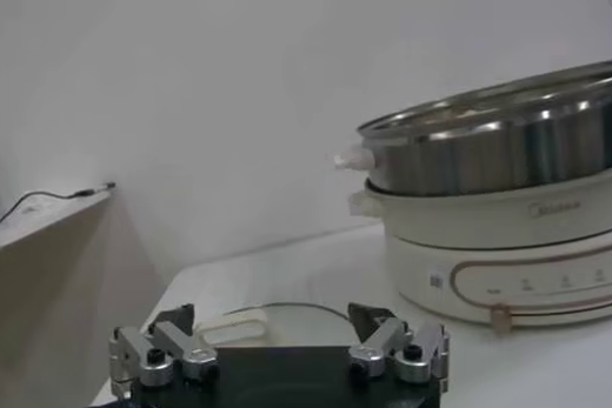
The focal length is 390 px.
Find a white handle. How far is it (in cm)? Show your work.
Pixel: (357, 158)
Edges: (334, 157), (373, 157)
Size in the image = 373 - 334 = 39 px
Physical size ≈ 4.8 cm
Distance = focal length * physical size / size in the image = 390 * 4.8 / 39 = 48.0 cm
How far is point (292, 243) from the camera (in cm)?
81.0
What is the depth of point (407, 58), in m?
0.705
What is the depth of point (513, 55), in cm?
68.6
